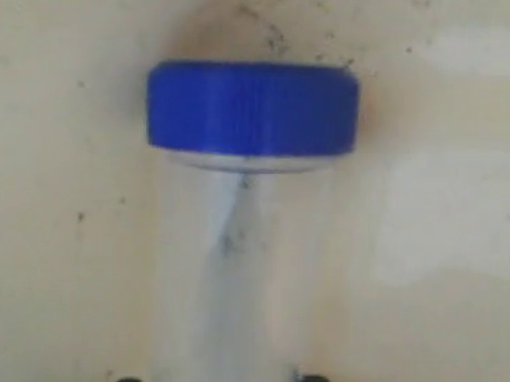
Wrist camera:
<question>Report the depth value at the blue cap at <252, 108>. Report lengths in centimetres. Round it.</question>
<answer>10 centimetres</answer>
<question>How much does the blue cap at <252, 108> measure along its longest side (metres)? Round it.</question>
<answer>0.03 metres</answer>
